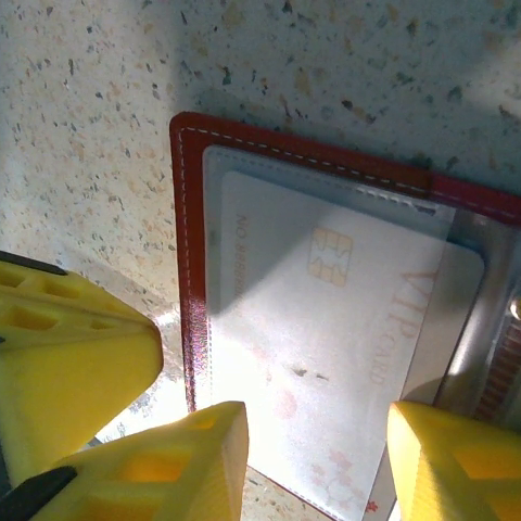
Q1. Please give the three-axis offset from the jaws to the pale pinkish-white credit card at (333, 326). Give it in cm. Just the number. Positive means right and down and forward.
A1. (+0.3, -2.1, +0.7)

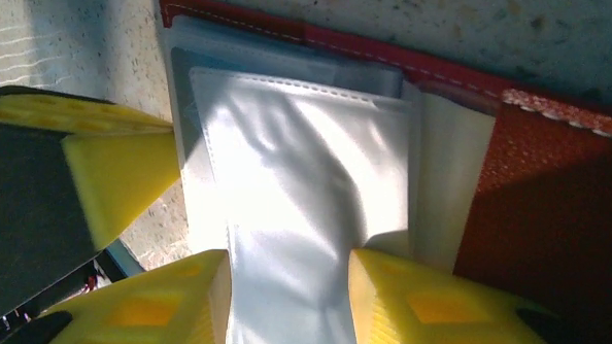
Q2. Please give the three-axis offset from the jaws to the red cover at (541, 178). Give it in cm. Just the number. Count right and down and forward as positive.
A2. (+3.6, -3.9, -1.9)

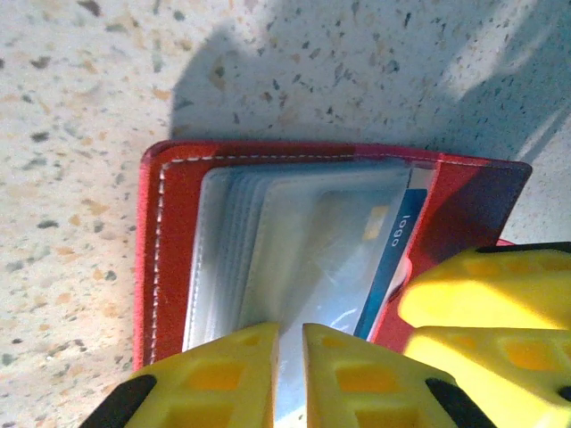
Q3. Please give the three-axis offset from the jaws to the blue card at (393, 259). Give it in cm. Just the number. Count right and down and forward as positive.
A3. (+3.6, -0.4, +3.4)

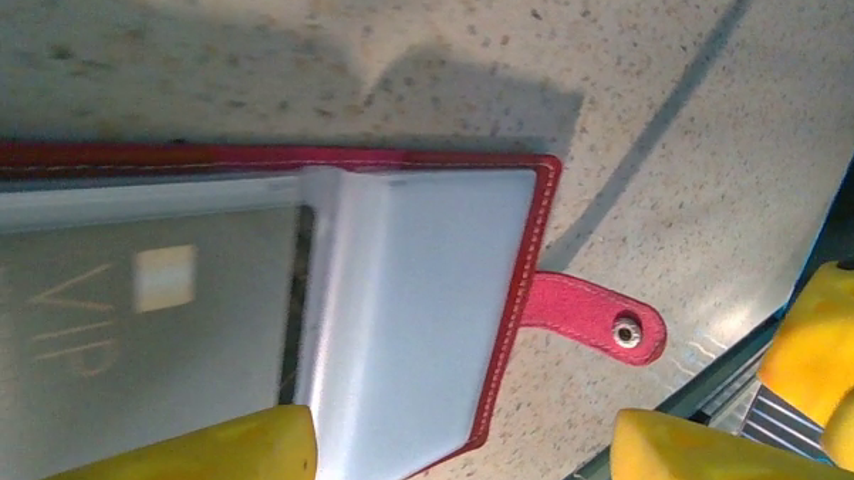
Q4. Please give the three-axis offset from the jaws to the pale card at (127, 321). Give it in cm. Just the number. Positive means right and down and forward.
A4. (-5.4, -2.0, +0.4)

